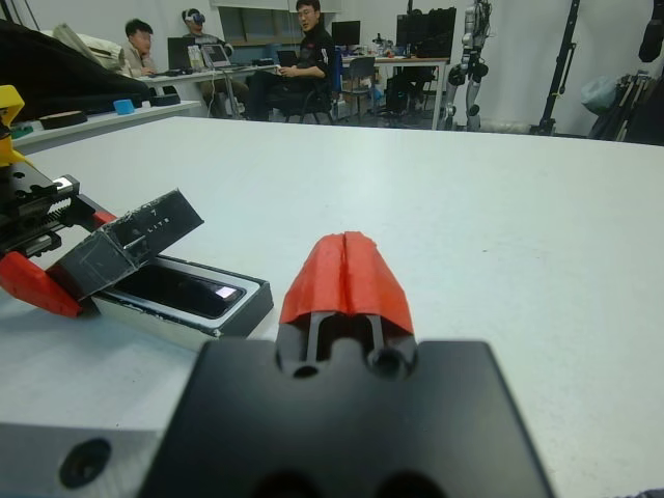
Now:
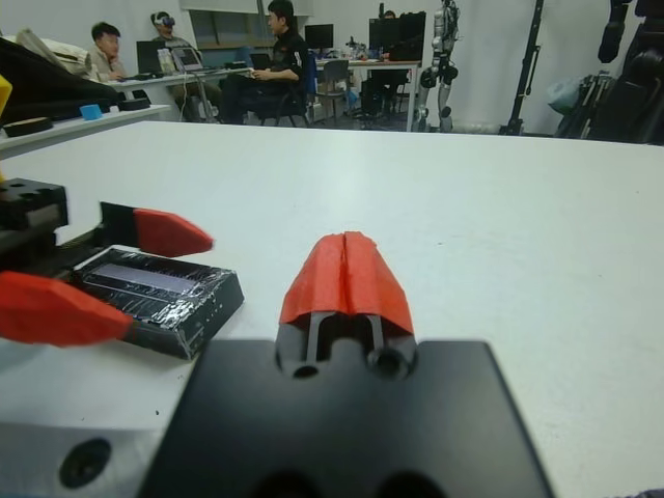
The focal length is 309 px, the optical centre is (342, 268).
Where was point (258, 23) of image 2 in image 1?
[286, 20]
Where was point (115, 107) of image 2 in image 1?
[147, 102]
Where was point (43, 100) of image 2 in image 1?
[78, 94]
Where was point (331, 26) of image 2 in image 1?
[358, 23]
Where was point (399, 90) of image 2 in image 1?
[426, 88]
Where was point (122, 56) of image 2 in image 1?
[154, 52]
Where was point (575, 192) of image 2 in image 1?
[623, 197]
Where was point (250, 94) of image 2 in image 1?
[276, 91]
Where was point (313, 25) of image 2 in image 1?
[340, 22]
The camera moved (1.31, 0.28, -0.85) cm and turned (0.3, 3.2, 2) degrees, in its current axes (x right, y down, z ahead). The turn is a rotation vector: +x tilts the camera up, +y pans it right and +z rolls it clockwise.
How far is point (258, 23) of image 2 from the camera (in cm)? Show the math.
In image 1: (286, 20)
Lens distortion: small
Corrected for the turn = (286, 20) rotated by (-0.3, -3.2, -2) degrees = (260, 22)
Shift in x = 260 - 258 = 2 px, too small to triangulate
Depth ≈ 331.6 cm
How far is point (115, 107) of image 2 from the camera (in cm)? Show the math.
In image 1: (147, 102)
Lens distortion: small
Corrected for the turn = (147, 102) rotated by (-0.3, -3.2, -2) degrees = (117, 105)
Shift in x = 117 - 115 = 2 px, too small to triangulate
Depth ≈ 98.4 cm
